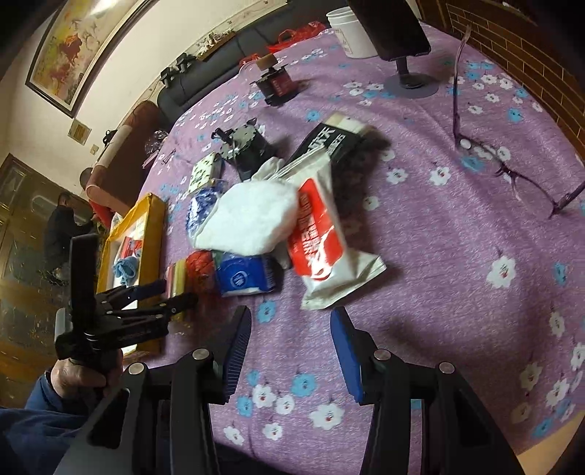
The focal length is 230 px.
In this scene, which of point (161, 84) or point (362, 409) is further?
point (161, 84)

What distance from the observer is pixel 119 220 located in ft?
4.30

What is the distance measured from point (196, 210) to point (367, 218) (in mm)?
184

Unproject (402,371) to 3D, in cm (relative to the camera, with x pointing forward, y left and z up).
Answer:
(6.4, -4.0, -4.2)

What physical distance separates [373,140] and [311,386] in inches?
10.03

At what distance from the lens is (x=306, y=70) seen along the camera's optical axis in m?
0.35

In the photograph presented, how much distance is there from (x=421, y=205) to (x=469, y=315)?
3.99 inches

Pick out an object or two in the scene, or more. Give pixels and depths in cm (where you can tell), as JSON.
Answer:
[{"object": "stand", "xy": [409, 80], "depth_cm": 21.8}, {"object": "red-and-white wipes pack", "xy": [322, 240], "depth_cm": 15.7}, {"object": "person", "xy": [61, 227]}, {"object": "white tub", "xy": [350, 33]}]

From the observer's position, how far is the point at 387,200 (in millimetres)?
189

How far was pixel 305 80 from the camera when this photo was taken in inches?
13.12

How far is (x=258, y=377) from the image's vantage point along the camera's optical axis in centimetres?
18.4

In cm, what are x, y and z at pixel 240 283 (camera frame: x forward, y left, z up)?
(20.4, 4.5, -2.9)

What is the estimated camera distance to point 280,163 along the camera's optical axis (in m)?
0.23

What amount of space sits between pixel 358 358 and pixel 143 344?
303 millimetres

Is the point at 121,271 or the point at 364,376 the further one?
the point at 121,271

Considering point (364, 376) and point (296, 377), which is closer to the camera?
point (364, 376)

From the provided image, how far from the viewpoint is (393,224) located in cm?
17.8

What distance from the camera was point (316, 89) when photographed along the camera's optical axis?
0.995ft
